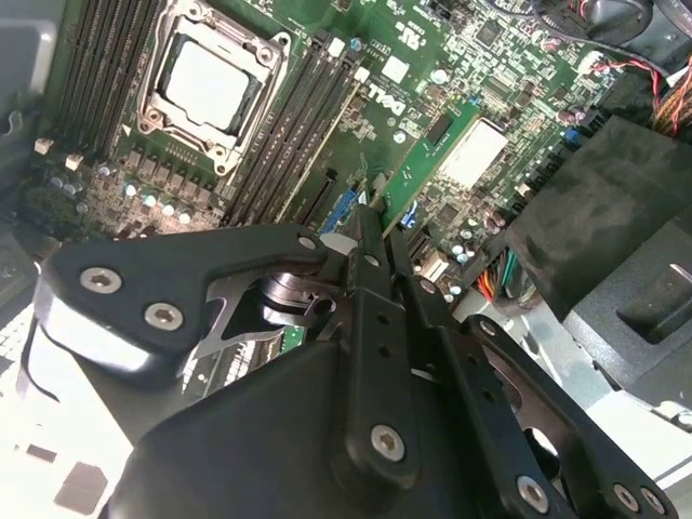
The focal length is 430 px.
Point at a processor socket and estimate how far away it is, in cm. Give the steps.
Position in the image: (214, 76)
Endpoints: (187, 145), (232, 21)
Apparent span = sqrt((232 - 187)**2 + (145 - 21)**2) = 132 px
Actual span ~ 8.2 cm
Depth = focal length * actual span / apparent span = 430 * 8.2 / 132 = 26.7 cm
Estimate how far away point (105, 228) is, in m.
0.32
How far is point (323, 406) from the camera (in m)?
0.08
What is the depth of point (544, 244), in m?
0.25
